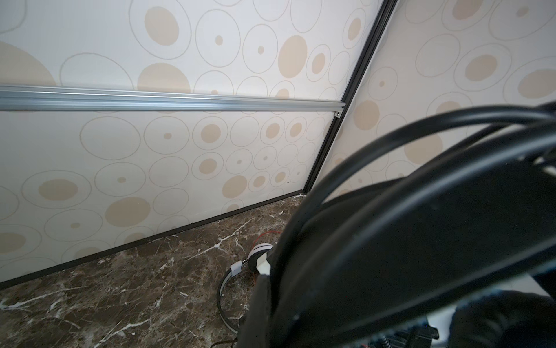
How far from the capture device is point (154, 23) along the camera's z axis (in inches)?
14.27

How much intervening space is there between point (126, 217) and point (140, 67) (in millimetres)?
400

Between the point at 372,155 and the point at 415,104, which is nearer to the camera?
the point at 372,155

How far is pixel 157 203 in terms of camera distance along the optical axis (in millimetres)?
598

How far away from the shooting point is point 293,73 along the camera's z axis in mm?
599

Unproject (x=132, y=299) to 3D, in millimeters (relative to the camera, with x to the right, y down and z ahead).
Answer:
(-361, 295, 490)

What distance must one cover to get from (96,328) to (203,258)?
25.9 cm

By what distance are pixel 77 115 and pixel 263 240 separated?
23.18 inches

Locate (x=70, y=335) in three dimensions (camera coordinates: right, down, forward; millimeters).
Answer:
(-439, 324, 415)

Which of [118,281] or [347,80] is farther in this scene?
[347,80]

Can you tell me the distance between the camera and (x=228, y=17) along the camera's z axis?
1.382ft

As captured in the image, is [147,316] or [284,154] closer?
[147,316]

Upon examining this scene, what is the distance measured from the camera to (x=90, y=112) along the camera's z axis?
38.6cm

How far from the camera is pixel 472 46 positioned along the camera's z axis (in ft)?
1.69

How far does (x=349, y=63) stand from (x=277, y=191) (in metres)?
0.57

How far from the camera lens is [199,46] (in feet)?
1.39

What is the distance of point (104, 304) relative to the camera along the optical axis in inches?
18.44

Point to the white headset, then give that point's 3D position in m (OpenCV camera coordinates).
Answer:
[259, 251], at (-0.048, 0.218, 0.581)
